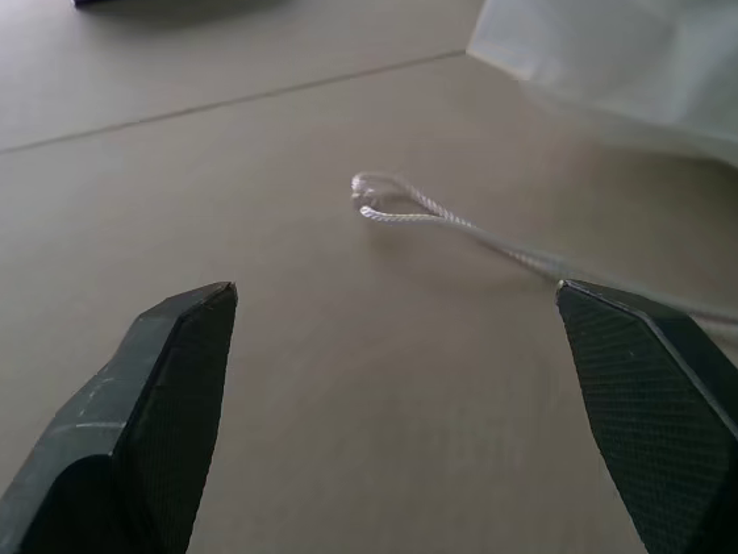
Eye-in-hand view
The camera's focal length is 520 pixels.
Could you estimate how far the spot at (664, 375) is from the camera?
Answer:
2.7 in
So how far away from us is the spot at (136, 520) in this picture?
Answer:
2.3 in
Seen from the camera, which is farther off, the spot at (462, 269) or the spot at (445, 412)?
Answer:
the spot at (462, 269)
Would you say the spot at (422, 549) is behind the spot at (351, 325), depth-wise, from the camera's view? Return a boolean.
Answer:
false
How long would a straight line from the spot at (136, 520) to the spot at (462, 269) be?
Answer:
5.5 in
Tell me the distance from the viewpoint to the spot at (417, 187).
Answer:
8.2 in
